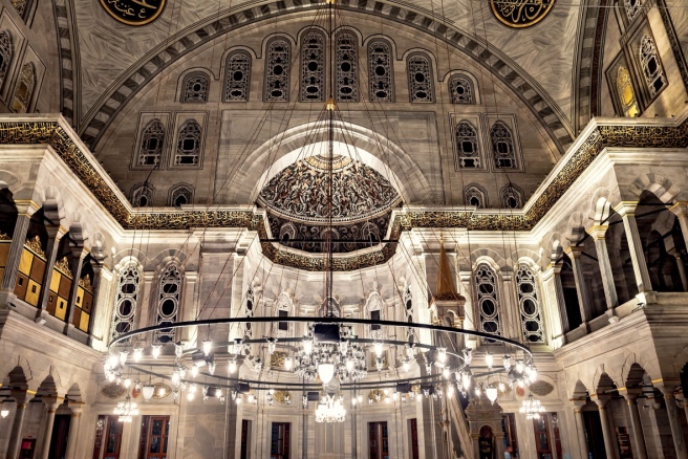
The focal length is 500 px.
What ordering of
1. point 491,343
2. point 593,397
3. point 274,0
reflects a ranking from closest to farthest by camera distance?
point 593,397, point 491,343, point 274,0

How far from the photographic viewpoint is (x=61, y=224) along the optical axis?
39.3ft

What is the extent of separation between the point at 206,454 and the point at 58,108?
11.2 m

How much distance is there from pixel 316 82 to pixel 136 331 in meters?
13.2

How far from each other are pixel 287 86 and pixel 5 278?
425 inches

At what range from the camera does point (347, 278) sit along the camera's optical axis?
21409 millimetres

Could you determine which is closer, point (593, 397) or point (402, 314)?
point (593, 397)

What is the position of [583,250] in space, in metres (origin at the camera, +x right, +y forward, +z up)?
(7.14, 15.09, -0.65)

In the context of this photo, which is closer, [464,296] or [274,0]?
[464,296]

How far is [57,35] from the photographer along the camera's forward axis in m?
15.2

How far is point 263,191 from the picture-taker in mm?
20922

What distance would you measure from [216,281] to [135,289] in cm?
265

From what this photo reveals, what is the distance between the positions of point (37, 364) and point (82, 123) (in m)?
8.42

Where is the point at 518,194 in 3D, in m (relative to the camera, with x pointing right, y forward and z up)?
(5.66, 16.45, 1.13)

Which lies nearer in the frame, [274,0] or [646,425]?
[646,425]

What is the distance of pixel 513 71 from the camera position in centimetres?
1754

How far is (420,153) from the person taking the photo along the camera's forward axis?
1682 centimetres

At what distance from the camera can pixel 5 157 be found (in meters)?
11.0

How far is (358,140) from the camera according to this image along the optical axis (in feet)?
55.9

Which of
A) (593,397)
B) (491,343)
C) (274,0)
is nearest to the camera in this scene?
(593,397)

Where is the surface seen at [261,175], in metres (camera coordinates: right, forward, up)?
(-2.71, 16.45, 1.75)

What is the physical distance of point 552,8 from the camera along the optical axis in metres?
16.3

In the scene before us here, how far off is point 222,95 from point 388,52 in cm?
612
